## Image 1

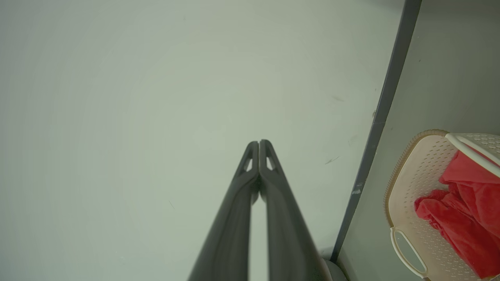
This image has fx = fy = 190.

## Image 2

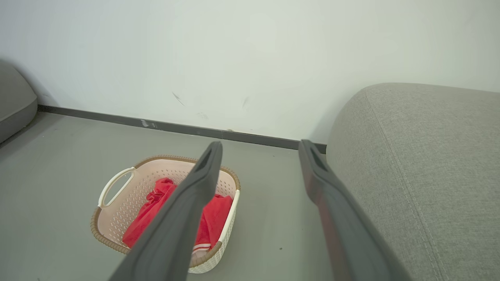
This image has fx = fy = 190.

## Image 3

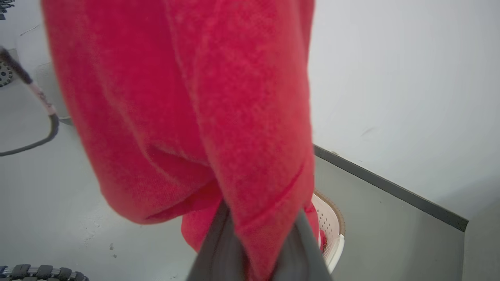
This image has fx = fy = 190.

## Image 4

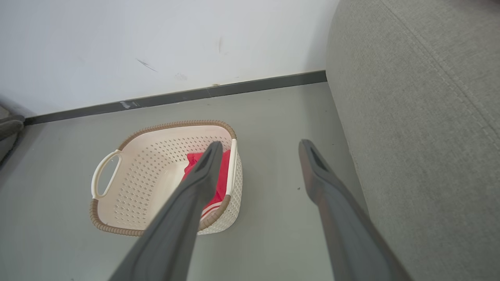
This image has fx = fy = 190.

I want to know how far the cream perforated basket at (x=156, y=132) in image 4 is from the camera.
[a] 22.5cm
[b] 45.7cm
b
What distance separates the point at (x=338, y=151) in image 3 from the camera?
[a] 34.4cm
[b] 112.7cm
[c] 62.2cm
c
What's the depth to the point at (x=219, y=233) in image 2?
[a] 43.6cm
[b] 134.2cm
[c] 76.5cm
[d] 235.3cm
a
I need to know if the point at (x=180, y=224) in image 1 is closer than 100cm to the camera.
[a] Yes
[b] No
a
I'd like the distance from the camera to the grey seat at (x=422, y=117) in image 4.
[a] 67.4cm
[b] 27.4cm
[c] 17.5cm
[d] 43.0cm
c
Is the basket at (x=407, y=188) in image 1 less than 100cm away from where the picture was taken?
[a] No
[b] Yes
b
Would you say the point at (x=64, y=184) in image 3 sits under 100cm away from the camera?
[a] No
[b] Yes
b
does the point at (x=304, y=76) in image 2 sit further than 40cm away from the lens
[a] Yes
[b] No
a
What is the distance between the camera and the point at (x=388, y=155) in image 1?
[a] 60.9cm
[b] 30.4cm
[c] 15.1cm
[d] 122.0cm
a
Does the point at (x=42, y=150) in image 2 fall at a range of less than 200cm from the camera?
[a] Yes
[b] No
a
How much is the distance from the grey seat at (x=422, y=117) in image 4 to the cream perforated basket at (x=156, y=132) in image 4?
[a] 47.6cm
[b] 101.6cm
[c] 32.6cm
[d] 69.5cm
a
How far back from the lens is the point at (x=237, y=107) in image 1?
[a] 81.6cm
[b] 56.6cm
b
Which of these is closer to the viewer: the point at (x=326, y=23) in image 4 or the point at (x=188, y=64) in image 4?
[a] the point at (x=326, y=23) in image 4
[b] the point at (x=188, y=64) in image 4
a
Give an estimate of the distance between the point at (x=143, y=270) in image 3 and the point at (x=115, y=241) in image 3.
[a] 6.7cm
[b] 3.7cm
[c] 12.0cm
c
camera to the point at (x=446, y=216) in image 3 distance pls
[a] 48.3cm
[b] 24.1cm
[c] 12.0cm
a
